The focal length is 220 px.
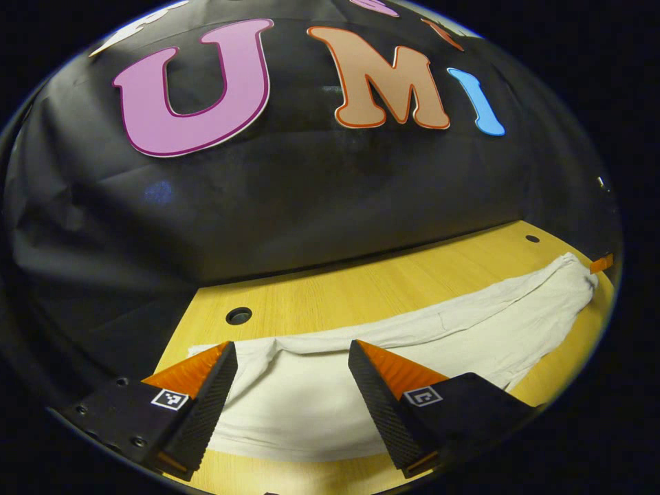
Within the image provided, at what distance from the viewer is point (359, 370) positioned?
0.373ft

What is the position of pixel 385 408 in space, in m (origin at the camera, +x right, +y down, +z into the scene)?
(0.028, 0.076, 0.068)

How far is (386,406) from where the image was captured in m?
0.07

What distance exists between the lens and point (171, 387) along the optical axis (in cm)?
6.0

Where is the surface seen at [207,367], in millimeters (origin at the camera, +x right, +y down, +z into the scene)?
(-61, 73, 87)

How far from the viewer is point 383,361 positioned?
0.344ft

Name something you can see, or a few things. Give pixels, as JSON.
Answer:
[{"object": "white trousers", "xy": [457, 345]}]

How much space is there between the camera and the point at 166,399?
0.05 metres

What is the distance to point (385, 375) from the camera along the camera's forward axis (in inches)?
3.55

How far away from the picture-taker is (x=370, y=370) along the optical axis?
0.10m

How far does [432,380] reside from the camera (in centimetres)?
8.1
